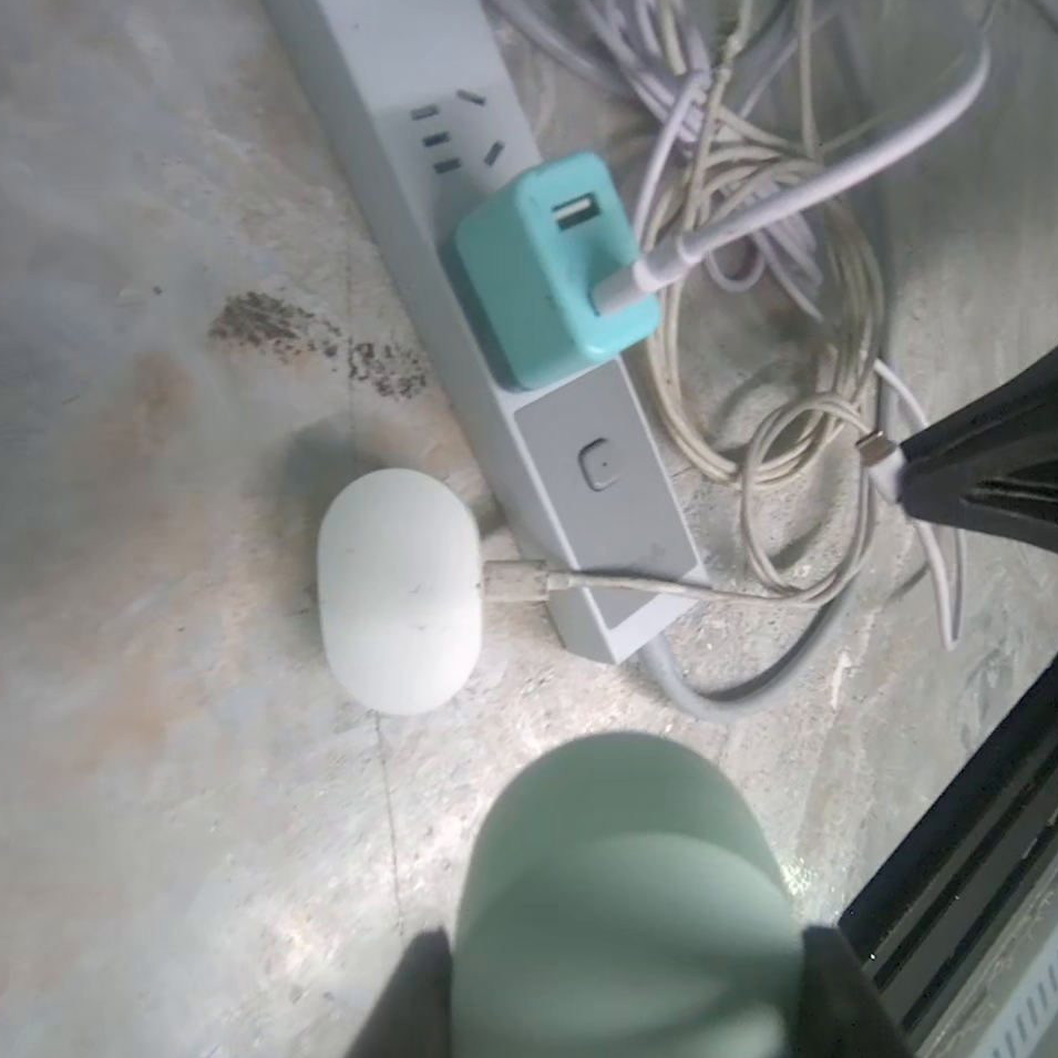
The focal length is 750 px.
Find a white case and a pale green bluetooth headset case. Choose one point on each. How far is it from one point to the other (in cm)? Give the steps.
White case: pixel (400, 591), depth ≈ 18.4 cm
Pale green bluetooth headset case: pixel (617, 893), depth ≈ 8.0 cm
Difference across the image ≈ 5.8 cm
Depth difference = 18.4 - 8.0 = 10.4 cm
Straight-line distance = √(difference across the image² + depth difference²) = √(5.8² + 10.4²) = 11.9 cm
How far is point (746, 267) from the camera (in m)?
0.288
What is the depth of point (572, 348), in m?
0.171
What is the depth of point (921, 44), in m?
0.341
